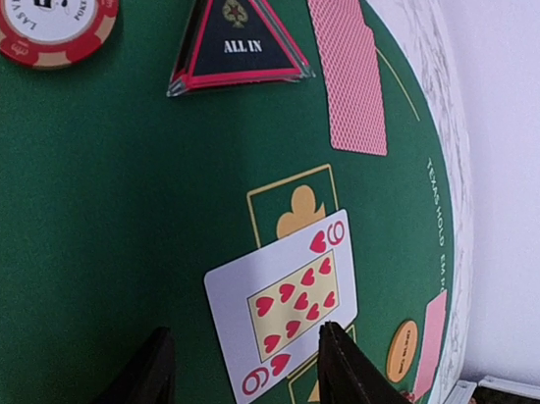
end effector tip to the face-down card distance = 6 inches.
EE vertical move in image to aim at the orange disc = Down.
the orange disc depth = 8 inches.
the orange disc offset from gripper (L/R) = 5 inches right.
